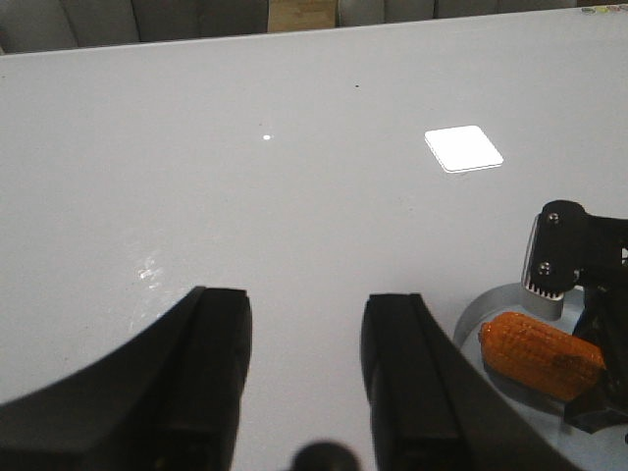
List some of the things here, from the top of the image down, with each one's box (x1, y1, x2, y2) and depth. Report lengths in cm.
- white square coaster: [425, 126, 503, 173], 60.1 cm
- gray round plate: [453, 284, 628, 471], 37.4 cm

